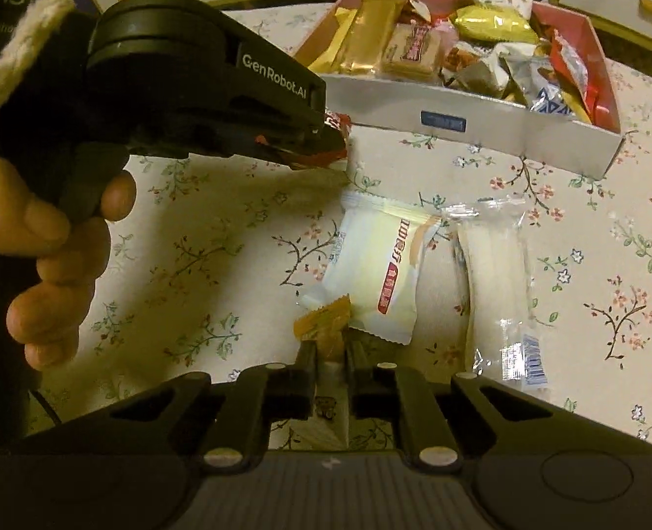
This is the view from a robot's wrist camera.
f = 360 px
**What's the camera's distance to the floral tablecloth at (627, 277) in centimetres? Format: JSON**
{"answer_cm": 16.8}

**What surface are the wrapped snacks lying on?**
They are lying on a pale cloth printed with small flowers and branches.

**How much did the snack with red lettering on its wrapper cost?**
I can't tell from the photo how much it cost.

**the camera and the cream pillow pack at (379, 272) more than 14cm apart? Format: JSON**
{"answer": true}

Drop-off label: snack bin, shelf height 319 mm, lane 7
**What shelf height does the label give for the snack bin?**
319 mm

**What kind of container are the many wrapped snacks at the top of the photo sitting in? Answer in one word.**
Box

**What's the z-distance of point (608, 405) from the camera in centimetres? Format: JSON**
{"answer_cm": 14.2}

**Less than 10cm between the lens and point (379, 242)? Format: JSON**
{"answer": false}

